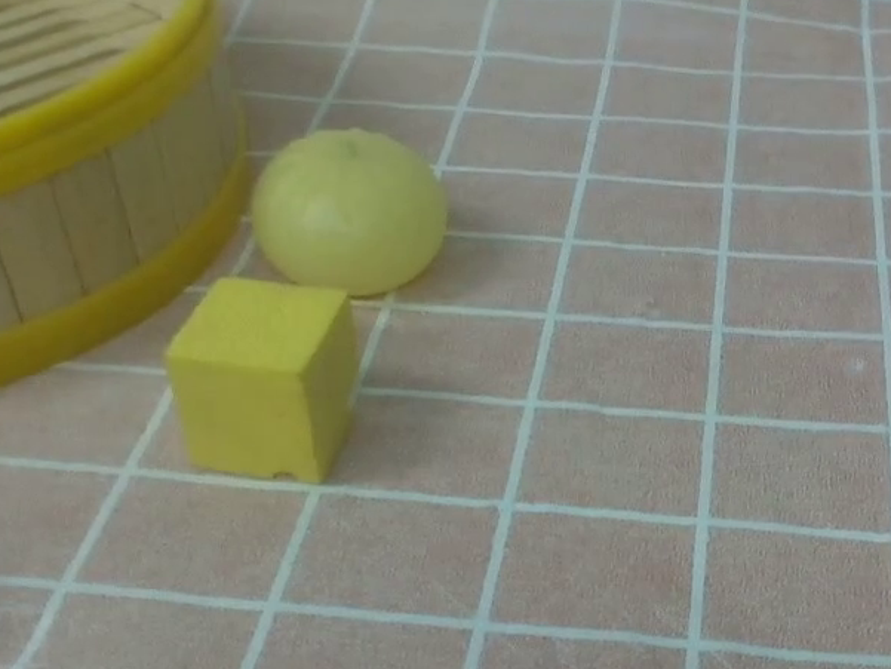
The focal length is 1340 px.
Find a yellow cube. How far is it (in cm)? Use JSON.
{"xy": [261, 353], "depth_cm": 31.3}
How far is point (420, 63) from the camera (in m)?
0.511
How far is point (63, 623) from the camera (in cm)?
30.2
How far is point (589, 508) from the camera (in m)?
0.330
